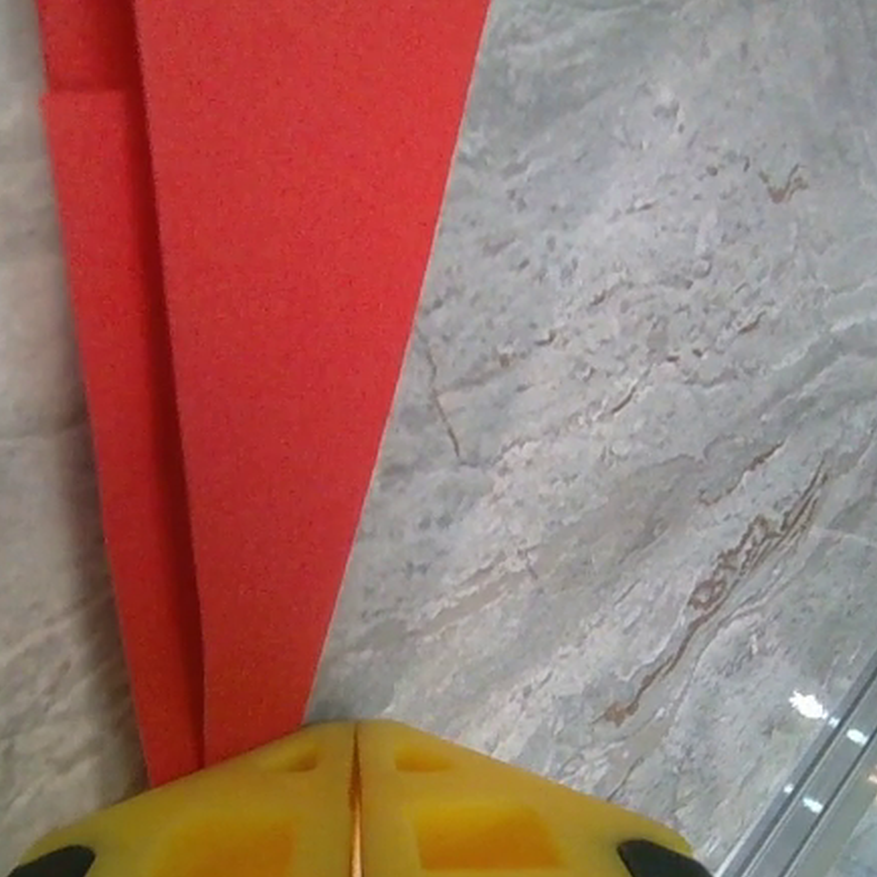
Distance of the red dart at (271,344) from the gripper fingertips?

The red dart at (271,344) is 2.0 inches away.

